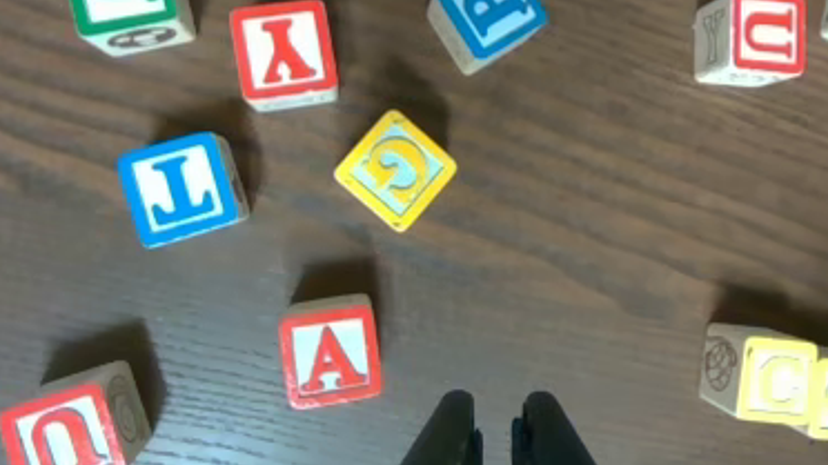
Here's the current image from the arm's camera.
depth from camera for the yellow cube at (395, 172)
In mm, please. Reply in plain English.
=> The camera sees the yellow cube at (395, 172) at a depth of 238 millimetres.
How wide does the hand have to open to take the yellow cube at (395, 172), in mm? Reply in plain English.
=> Width-wise, the yellow cube at (395, 172) comes in at 30 millimetres.
